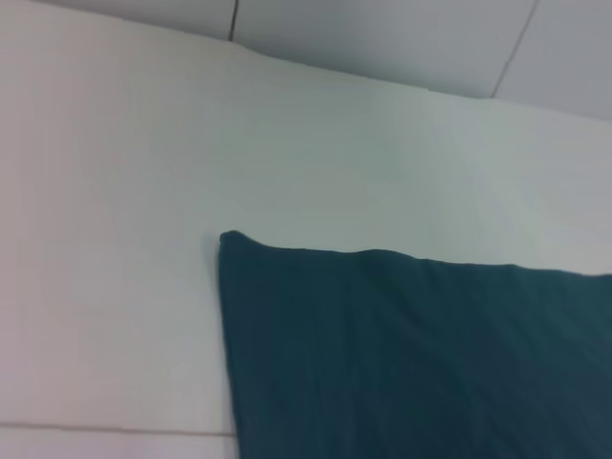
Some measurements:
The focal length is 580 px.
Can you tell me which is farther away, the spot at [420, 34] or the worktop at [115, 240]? The spot at [420, 34].
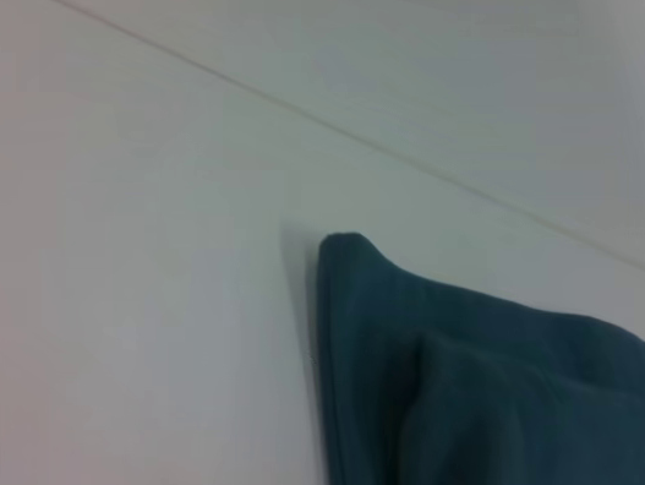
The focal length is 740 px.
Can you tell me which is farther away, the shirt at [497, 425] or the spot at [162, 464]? The shirt at [497, 425].
